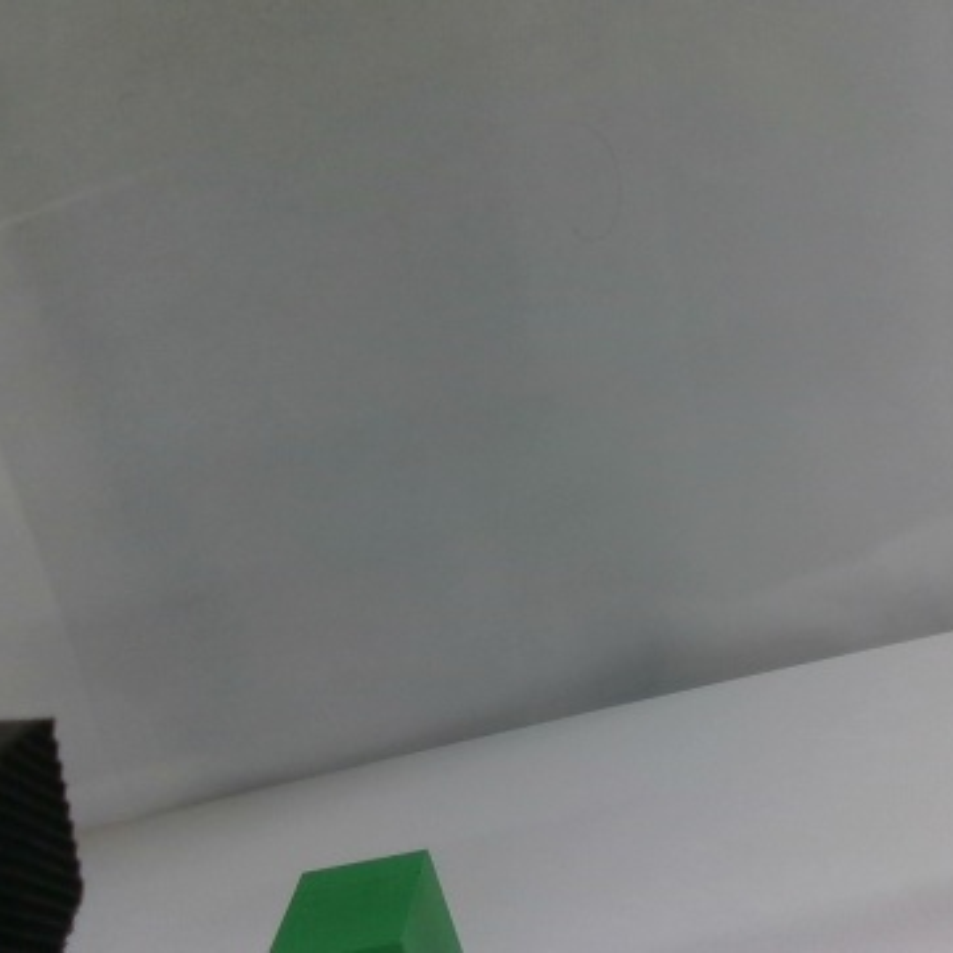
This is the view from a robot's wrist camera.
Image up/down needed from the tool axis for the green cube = down
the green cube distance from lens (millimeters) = 413
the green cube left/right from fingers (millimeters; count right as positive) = -60
